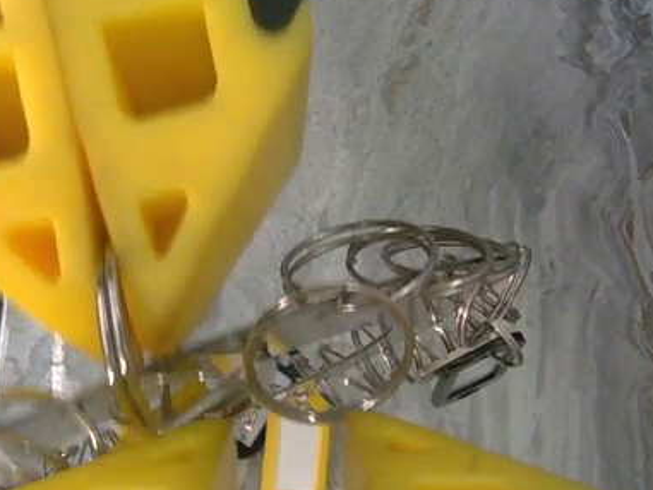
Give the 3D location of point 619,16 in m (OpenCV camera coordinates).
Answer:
(0.145, -0.114, 0.332)

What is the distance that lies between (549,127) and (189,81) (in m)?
0.26

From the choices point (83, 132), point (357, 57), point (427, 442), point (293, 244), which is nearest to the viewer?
point (83, 132)

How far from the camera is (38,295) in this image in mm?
65

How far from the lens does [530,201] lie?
292 millimetres

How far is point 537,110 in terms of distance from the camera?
12.19 inches

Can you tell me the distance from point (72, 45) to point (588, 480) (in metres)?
0.24

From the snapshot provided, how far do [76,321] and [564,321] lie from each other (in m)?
0.24

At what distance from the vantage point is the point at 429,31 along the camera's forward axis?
32.5cm

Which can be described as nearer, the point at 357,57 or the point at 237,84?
the point at 237,84

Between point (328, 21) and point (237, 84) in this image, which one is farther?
point (328, 21)

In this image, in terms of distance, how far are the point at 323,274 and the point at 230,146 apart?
211 mm

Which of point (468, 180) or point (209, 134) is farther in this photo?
point (468, 180)

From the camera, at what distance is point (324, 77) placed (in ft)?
1.03

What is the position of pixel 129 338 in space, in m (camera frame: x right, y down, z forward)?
(-0.020, 0.009, 0.068)

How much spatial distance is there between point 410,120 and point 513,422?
0.14 metres

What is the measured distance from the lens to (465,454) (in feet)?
0.26

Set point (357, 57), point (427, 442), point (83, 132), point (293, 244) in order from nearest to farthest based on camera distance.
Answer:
point (83, 132)
point (427, 442)
point (293, 244)
point (357, 57)

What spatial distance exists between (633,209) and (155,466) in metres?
0.27

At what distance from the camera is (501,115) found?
30.8cm

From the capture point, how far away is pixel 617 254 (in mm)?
284

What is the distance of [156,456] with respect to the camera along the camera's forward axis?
0.08 m

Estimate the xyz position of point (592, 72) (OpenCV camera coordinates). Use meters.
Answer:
(0.125, -0.082, 0.318)
